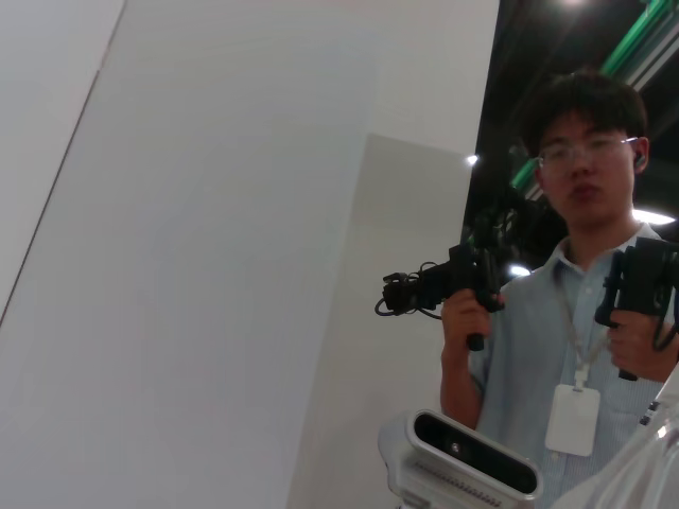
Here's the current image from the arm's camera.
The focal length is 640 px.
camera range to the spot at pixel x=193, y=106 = 845 mm
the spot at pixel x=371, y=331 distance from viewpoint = 1752 mm
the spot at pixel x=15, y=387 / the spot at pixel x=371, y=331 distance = 1142 mm
